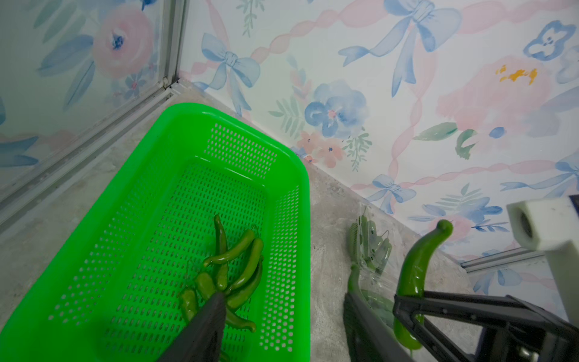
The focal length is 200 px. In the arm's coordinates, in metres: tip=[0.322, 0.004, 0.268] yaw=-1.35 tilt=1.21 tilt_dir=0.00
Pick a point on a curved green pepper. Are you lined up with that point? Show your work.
Curved green pepper: pixel (224, 258)
Where the gripper would land, going straight down: (188, 338)
Gap right in the picture ≈ 0.018 m
Gap up in the picture ≈ 0.089 m
Picture right, in the arm's axes = (cos(yaw), sin(yaw)) = (cos(-1.35), sin(-1.35)) = (0.219, -0.976)
Picture up, in the arm's axes = (-sin(yaw), cos(yaw)) = (0.976, 0.219)
Move = gap right × picture right + gap up × picture up = 0.018 × (0.219, -0.976) + 0.089 × (0.976, 0.219) = (0.091, 0.002) m
Target = tip + move = (0.322, 0.004) + (0.091, 0.002) = (0.413, 0.006) m
Distance to move = √(0.091² + 0.002²) = 0.091 m
Lined up (within 0.02 m)? 0.091 ≥ 0.02, so no
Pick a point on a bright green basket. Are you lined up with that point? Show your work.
Bright green basket: pixel (99, 308)
Where the gripper would land, going straight down: (188, 338)
Gap right in the picture ≈ -0.105 m
Gap up in the picture ≈ 0.022 m
Picture right, in the arm's axes = (cos(yaw), sin(yaw)) = (cos(-1.35), sin(-1.35)) = (0.219, -0.976)
Picture up, in the arm's axes = (-sin(yaw), cos(yaw)) = (0.976, 0.219)
Move = gap right × picture right + gap up × picture up = -0.105 × (0.219, -0.976) + 0.022 × (0.976, 0.219) = (-0.002, 0.107) m
Target = tip + move = (0.322, 0.004) + (-0.002, 0.107) = (0.320, 0.111) m
Distance to move = √((-0.002)² + 0.107²) = 0.107 m
Lined up (within 0.02 m)? 0.107 ≥ 0.02, so no
